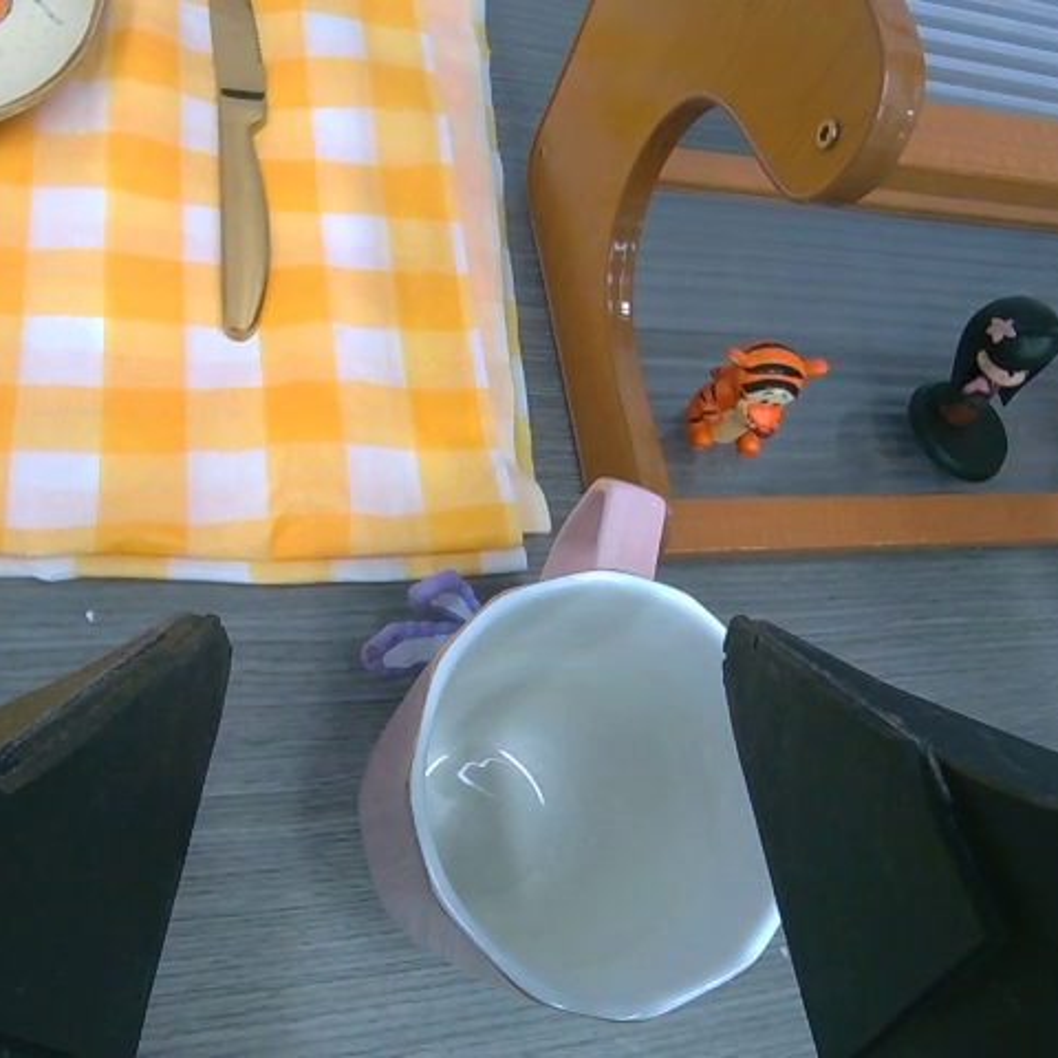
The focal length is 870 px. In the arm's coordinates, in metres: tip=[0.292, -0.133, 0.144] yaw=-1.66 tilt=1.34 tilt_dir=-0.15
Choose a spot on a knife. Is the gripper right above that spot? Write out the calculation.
Knife: at (239, 65)
Where the gripper would land: (453, 664)
Gap right in the image ≈ -0.069 m
Gap up in the image ≈ 0.271 m
Image right, in the arm's axes = (cos(yaw), sin(yaw)) = (cos(-1.66), sin(-1.66)) = (-0.089, -0.996)
Image up, in the arm's axes = (-sin(yaw), cos(yaw)) = (0.996, -0.089)
Move = gap right · image right + gap up · image up = -0.069 · (-0.089, -0.996) + 0.271 · (0.996, -0.089) = (0.276, 0.045) m
New position = tip + move = (0.292, -0.133) + (0.276, 0.045) = (0.568, -0.088) m
Length of the move = √(0.276² + 0.045²) = 0.280 m
Lined up (within 0.02 m)? 0.280 ≥ 0.02, so no
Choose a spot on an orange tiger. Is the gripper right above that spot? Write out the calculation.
Orange tiger: at (739, 406)
Where the gripper would land: (453, 664)
Gap right in the image ≈ 0.112 m
Gap up in the image ≈ 0.117 m
Image right, in the arm's axes = (cos(yaw), sin(yaw)) = (cos(-1.66), sin(-1.66)) = (-0.089, -0.996)
Image up, in the arm's axes = (-sin(yaw), cos(yaw)) = (0.996, -0.089)
Move = gap right · image right + gap up · image up = 0.112 · (-0.089, -0.996) + 0.117 · (0.996, -0.089) = (0.107, -0.122) m
New position = tip + move = (0.292, -0.133) + (0.107, -0.122) = (0.399, -0.255) m
Length of the move = √(0.107² + (-0.122)²) = 0.162 m
Lined up (within 0.02 m)? 0.162 ≥ 0.02, so no
